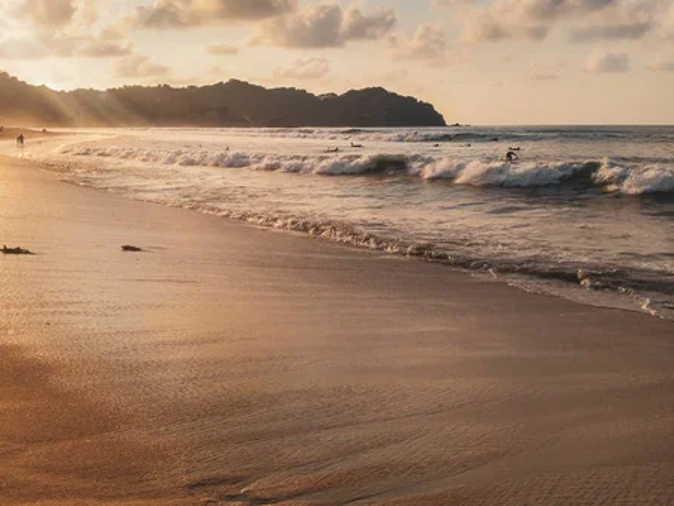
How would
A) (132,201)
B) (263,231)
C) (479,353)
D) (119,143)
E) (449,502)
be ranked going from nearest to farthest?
1. (449,502)
2. (479,353)
3. (263,231)
4. (132,201)
5. (119,143)

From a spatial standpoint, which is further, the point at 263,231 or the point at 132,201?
the point at 132,201

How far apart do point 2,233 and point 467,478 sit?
815 centimetres

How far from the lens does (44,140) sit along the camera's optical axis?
206 feet

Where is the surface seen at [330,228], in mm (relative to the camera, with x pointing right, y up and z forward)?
(-92, 383, 11247)

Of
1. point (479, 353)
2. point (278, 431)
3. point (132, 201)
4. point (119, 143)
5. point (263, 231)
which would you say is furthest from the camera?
point (119, 143)

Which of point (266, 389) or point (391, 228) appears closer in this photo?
point (266, 389)

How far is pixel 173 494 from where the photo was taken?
106 inches

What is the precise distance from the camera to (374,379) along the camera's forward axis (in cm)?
410

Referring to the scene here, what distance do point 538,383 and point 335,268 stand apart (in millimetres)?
4147

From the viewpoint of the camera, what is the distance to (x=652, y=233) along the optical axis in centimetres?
1072

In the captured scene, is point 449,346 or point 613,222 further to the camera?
point 613,222

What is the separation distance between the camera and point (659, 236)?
10.4 meters

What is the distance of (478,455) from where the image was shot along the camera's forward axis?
10.2 feet

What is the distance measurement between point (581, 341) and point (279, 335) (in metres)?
2.18

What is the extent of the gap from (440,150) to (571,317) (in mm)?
35091

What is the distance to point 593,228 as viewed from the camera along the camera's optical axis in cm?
1130

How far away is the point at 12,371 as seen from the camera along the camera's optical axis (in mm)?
4026

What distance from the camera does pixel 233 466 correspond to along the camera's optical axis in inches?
116

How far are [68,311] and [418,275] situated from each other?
3646 millimetres

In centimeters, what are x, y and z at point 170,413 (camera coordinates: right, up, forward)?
(-81, -79, 349)

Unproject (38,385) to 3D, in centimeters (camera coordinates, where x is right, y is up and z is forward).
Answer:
(-158, -70, 381)

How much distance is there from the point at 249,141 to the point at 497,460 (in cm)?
5976
